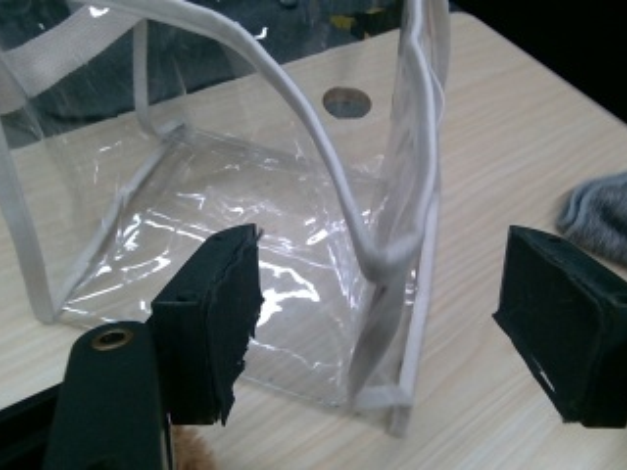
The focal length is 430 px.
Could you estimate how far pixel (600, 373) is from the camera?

Around 6.7 cm.

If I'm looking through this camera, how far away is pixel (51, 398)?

About 6.3 cm from the camera.

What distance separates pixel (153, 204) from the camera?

Roughly 35.4 cm from the viewpoint.

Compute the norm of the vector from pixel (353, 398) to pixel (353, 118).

Best guess: 26.8 cm.

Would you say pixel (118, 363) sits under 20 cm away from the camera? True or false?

true

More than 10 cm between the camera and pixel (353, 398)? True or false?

true

